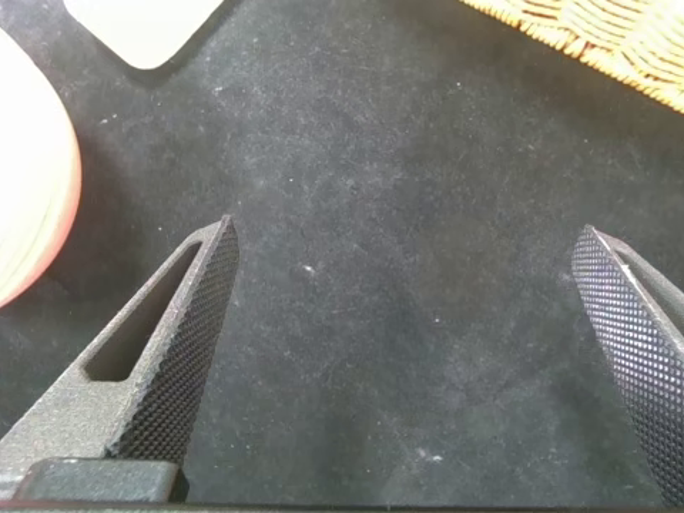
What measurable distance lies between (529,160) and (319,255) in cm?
10.2

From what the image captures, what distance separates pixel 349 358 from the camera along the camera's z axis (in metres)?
0.200

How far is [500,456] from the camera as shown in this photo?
0.598ft

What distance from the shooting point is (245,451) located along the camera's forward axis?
0.665 ft

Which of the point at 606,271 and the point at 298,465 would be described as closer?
the point at 606,271

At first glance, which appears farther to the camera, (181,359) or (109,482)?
(181,359)

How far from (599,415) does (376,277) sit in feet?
0.349

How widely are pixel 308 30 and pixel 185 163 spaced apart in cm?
8.8

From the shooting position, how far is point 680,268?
0.180m

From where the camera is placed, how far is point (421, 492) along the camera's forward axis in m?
0.186

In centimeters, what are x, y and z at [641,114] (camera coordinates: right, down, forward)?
(13.0, -6.2, 19.2)

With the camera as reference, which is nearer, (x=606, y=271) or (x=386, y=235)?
(x=606, y=271)

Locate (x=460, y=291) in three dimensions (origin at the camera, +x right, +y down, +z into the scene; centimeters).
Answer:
(5.1, 1.5, 19.5)

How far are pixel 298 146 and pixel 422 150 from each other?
0.190 feet

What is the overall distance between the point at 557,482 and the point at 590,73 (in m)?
0.175

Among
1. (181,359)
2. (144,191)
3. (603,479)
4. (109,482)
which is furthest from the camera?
(144,191)

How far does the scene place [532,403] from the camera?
183 mm

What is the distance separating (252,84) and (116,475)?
7.85 inches

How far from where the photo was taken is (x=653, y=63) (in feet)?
0.580

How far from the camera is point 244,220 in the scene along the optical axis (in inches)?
8.62

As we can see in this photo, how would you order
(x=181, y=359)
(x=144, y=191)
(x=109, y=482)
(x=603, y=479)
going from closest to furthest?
(x=109, y=482), (x=181, y=359), (x=603, y=479), (x=144, y=191)

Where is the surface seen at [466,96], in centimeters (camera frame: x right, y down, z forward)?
(5.7, -7.3, 20.8)

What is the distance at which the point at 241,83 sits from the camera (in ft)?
0.755
